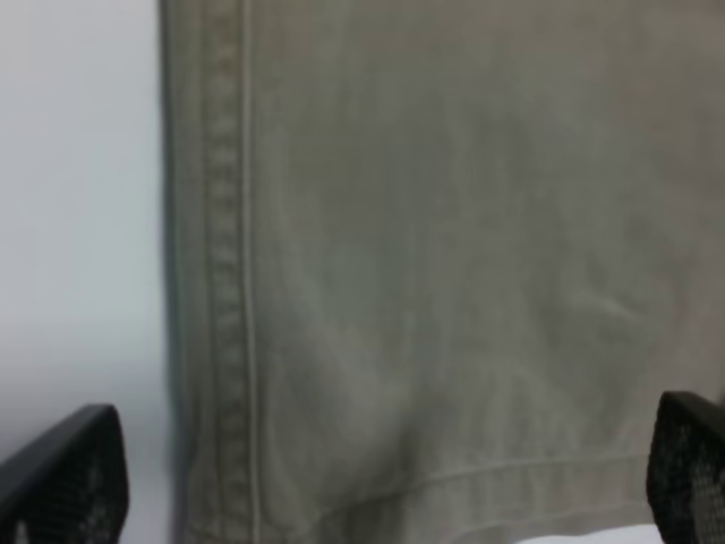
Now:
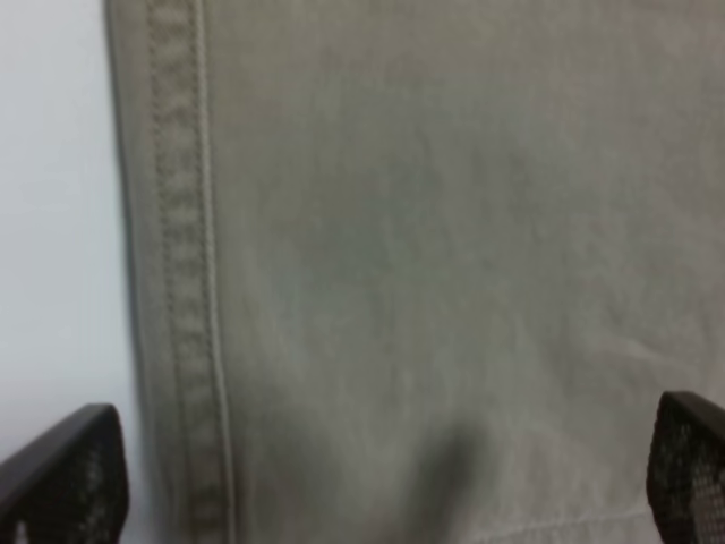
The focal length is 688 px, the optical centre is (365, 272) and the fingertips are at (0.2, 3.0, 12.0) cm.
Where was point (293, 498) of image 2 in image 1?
[305, 421]
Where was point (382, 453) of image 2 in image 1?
[385, 388]
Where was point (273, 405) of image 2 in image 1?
[293, 336]
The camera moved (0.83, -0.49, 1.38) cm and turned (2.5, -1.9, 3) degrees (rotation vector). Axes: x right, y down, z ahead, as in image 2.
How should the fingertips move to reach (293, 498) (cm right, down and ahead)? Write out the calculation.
Match in image 1: (305, 421)
Lens distortion: small
With the camera's turn undone = (305, 421) rotated by (-2.5, 1.9, -3) degrees = (336, 455)
Shift in x = 336 - 293 = 43 px
Pixels from centre = 336 - 365 = -29 px
Depth = (focal length · move right - pixels from centre · move ahead) / shift = (688 · 0.83 - (-29) · 1.38) / 43 = (571.04 - (-40.02)) / 43 = 611.06 / 43 = 14.2 cm
Right of the camera = (x - centre x) · depth / focal length = (293 - 365) · 14.2 / 688 = -1.5 cm
Down from the camera = (y - centre y) · depth / focal length = (498 - 272) · 14.2 / 688 = 4.7 cm
From the fingertips = (right, down, depth) - fingertips = (-1.5, 4.7, 14.2) - (0.2, 3.0, 12.0) = (-1.7, 1.7, 2.2) cm
Between the fingers? no
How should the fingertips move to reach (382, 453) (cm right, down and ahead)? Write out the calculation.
Match in image 1: (385, 388)
Lens distortion: small
With the camera's turn undone = (385, 388) rotated by (-2.5, 1.9, -3) degrees = (415, 418)
Shift in y = 418 - 453 = -35 px
Pixels from centre = 418 - 272 = 146 px
Depth = (focal length · move down - pixels from centre · move ahead) / shift = (688 · (-0.49) - 146 · 1.38) / (-35) = (-337.12 - 201.48) / (-35) = -538.6 / (-35) = 15.4 cm
Right of the camera = (x - centre x) · depth / focal length = (382 - 365) · 15.4 / 688 = 0.4 cm
Down from the camera = (y - centre y) · depth / focal length = (453 - 272) · 15.4 / 688 = 4.1 cm
From the fingertips = (right, down, depth) - fingertips = (0.4, 4.1, 15.4) - (0.2, 3.0, 12.0) = (0.2, 1.1, 3.4) cm
Between the fingers? no
